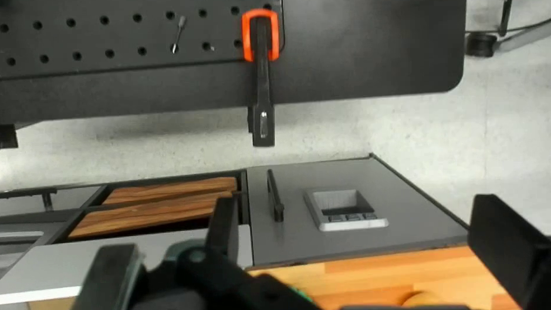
Between the spot at pixel (429, 245) and the spot at pixel (146, 306), the one that comes first in depth is the spot at pixel (146, 306).
The z-distance from the camera to the spot at pixel (6, 248) is 0.760 meters.
Seen from the camera, the spot at pixel (363, 199) lies at a depth of 0.774 meters.
Seen from the camera, of the spot at pixel (369, 22) and the spot at pixel (189, 175) the further one is the spot at pixel (189, 175).
